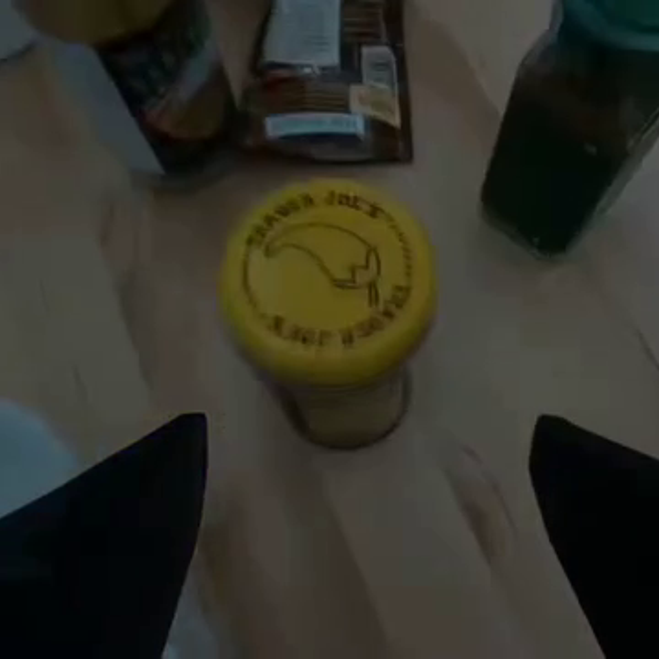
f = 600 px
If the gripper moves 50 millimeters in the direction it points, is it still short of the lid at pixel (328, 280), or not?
no

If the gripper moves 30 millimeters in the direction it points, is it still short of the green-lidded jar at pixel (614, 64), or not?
yes

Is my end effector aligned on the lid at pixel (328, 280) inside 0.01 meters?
no

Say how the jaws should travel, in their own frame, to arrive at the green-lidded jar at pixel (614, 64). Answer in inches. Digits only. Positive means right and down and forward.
(2.6, -2.6, 2.8)

